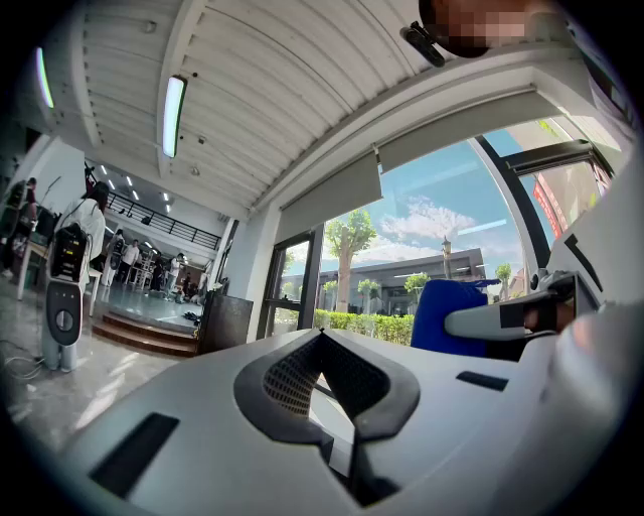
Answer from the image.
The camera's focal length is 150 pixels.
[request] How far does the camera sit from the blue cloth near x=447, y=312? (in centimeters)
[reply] 12.6 centimeters.
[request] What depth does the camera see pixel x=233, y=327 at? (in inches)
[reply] 45.0 inches.
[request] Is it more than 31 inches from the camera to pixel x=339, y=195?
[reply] Yes.
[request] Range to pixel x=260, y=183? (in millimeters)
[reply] 2457 millimeters.
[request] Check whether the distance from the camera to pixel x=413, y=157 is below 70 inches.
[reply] Yes.
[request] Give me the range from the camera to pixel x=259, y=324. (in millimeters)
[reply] 1986 millimeters.
